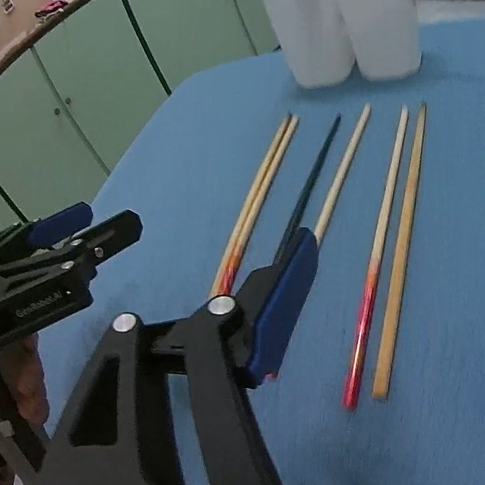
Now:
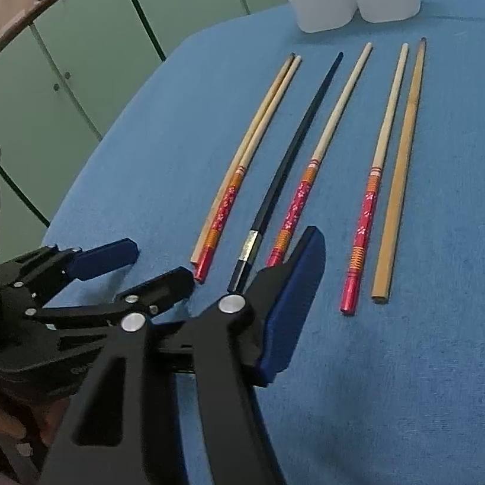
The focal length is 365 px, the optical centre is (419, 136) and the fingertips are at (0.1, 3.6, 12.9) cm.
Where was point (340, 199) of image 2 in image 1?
[340, 289]
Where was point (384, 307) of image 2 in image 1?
[384, 404]
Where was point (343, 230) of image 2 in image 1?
[343, 323]
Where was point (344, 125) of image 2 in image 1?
[342, 204]
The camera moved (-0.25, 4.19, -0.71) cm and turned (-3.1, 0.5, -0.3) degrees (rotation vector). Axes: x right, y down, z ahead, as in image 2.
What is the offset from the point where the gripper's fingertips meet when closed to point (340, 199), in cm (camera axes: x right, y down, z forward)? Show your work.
In image 1: (340, 289)
Lens distortion: too large to triangulate
Estimated depth ~ 20.7 cm
Right of the camera ~ -4.6 cm
Down from the camera ~ 3.7 cm
From the fingertips = (right, down, depth) - fingertips = (-4.6, 3.7, 20.7) - (0.1, 3.6, 12.9) = (-4.7, 0.1, 7.8) cm
Between the fingers? no
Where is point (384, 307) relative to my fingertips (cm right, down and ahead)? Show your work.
In image 1: (384, 404)
Lens distortion: too large to triangulate
Estimated depth ~ 15.5 cm
Right of the camera ~ -1.7 cm
Down from the camera ~ 7.9 cm
From the fingertips = (right, down, depth) - fingertips = (-1.7, 7.9, 15.5) - (0.1, 3.6, 12.9) = (-1.8, 4.3, 2.6) cm
Between the fingers? no
